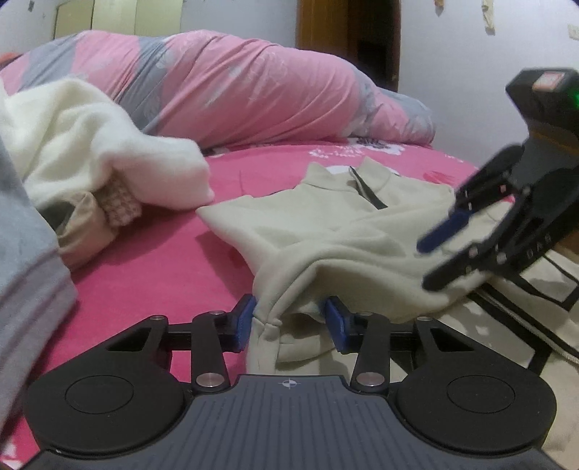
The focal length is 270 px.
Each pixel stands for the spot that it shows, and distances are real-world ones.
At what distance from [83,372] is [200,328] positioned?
4.6cm

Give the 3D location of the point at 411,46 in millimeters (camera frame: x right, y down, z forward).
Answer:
(954, -1499, 1571)

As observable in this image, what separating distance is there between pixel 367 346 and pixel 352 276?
2.79 inches

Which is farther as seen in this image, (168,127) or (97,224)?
(168,127)

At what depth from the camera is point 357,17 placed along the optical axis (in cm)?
206.8

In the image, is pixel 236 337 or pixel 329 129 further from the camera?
pixel 329 129

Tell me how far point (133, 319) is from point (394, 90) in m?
2.37

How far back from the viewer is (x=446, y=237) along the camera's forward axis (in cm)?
20.5

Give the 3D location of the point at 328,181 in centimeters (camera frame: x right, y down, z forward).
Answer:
(5.7, -8.4, 40.7)

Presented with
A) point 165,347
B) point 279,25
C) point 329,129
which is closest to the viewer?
point 165,347

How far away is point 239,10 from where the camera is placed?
1.80 meters

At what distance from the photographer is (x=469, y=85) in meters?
1.24

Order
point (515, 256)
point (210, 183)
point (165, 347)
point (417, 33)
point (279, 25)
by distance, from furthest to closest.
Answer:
point (279, 25) → point (417, 33) → point (210, 183) → point (515, 256) → point (165, 347)

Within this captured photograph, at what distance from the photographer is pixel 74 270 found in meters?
0.21

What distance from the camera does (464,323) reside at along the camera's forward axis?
16.9 cm

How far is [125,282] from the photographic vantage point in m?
0.21

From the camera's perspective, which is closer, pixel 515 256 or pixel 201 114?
pixel 515 256

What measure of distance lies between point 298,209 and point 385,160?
46.3cm

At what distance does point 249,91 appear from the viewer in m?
0.54

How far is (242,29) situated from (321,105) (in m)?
2.05

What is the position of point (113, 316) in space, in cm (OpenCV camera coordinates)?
(-14.2, 6.5, 17.4)

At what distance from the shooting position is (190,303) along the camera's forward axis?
198 mm

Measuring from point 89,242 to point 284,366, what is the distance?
0.22 meters
